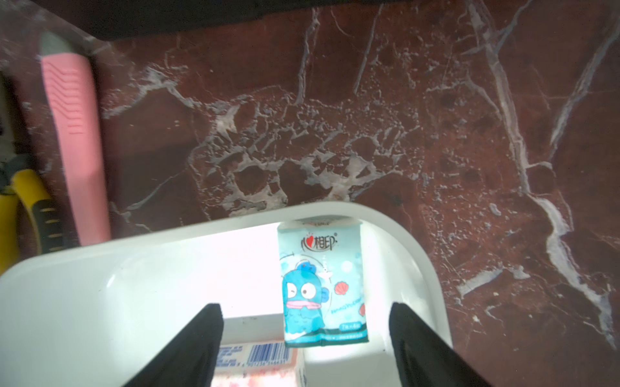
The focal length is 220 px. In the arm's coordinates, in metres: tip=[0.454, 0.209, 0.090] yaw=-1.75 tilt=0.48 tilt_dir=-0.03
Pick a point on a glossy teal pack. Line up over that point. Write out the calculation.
Glossy teal pack: at (322, 288)
Going straight down, the gripper lands at: (311, 279)
Error right in the image ≈ 0.007 m
Error up in the image ≈ -0.006 m
Image right, in the arm's axes = (cos(yaw), sin(yaw)) = (cos(-1.75), sin(-1.75)) = (-0.178, -0.984)
Image up, in the arm's axes = (-sin(yaw), cos(yaw)) = (0.984, -0.178)
Move = error right × image right + error up × image up = 0.007 × (-0.178, -0.984) + (-0.006) × (0.984, -0.178) = (-0.007, -0.006) m
Goal = tip + move = (0.454, 0.209) + (-0.007, -0.006) = (0.447, 0.203) m
Length of the move = √((-0.007)² + (-0.006)²) = 0.009 m
Lined up already (within 0.02 m)? 0.009 < 0.02, so yes
